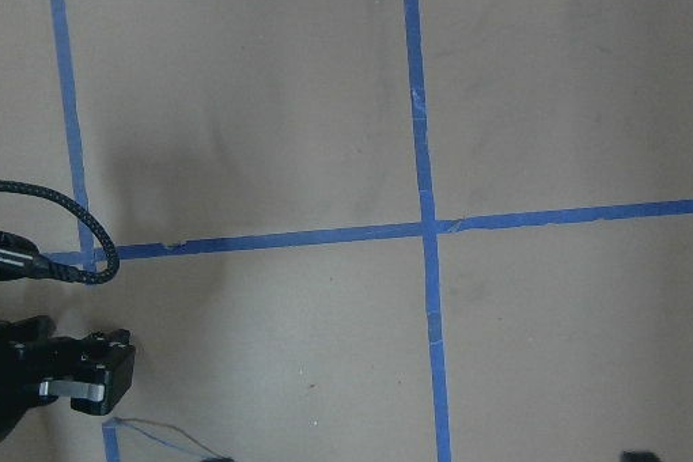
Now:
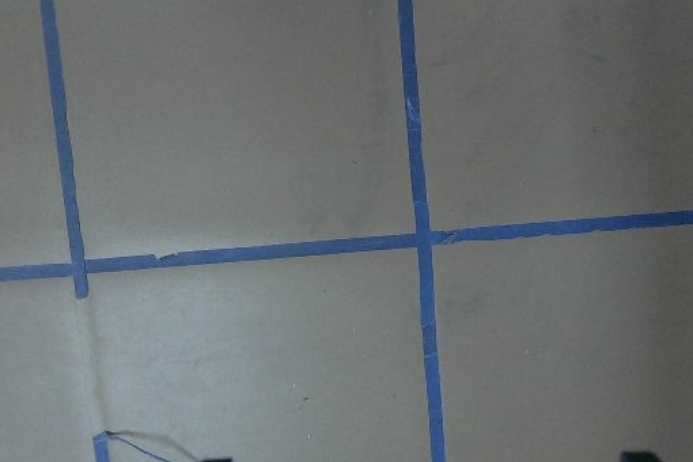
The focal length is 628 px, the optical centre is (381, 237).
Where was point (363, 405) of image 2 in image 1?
[369, 392]
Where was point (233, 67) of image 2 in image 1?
[240, 57]
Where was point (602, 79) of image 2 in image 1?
[606, 69]
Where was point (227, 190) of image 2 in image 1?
[235, 180]
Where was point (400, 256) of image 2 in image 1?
[405, 244]
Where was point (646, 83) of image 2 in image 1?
[649, 73]
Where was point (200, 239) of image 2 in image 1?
[208, 228]
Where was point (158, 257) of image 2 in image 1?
[166, 246]
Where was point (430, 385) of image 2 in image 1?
[435, 372]
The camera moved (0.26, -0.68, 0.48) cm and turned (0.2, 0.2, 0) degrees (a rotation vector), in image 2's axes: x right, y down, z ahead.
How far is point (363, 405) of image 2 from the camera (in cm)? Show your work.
Match in image 1: (369, 392)
Lens distortion: small
Corrected for the turn = (369, 392) rotated by (-0.2, -0.2, 0) degrees = (367, 394)
Disparity in y = 394 - 405 = -11 px
Pixels from centre = 394 - 237 = 157 px
Depth = (focal length * move down - pixels from centre * move ahead) / disparity = (628 * (-0.68) - 157 * 0.48) / (-11) = (-427.04 - 75.36) / (-11) = -502.4 / (-11) = 45.7 cm
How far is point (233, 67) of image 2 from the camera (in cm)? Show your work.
Match in image 1: (240, 57)
Lens distortion: small
Corrected for the turn = (240, 57) rotated by (-0.2, -0.2, 0) degrees = (238, 59)
Disparity in y = 59 - 67 = -8 px, too small to triangulate
Estimated depth ~ 43.2 cm
